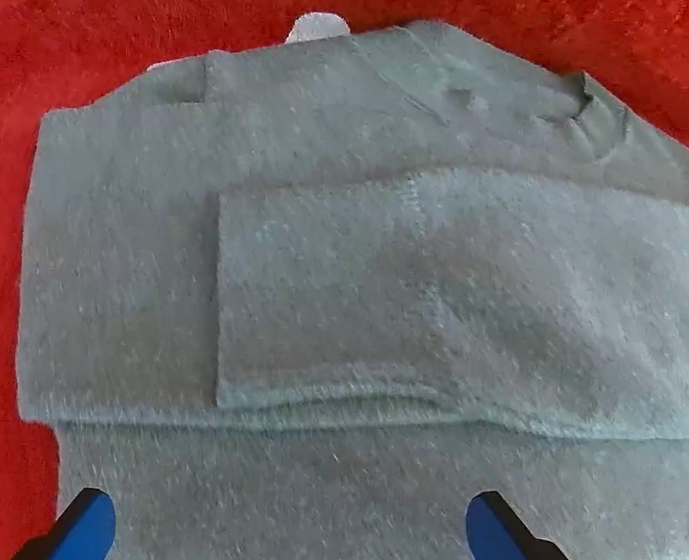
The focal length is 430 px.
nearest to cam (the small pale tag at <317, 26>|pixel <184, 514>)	Pixel <184, 514>.
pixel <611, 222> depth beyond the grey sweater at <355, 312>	37 mm.
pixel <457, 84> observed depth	202 mm.
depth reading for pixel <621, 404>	147 mm.
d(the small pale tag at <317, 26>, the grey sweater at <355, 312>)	158 mm.
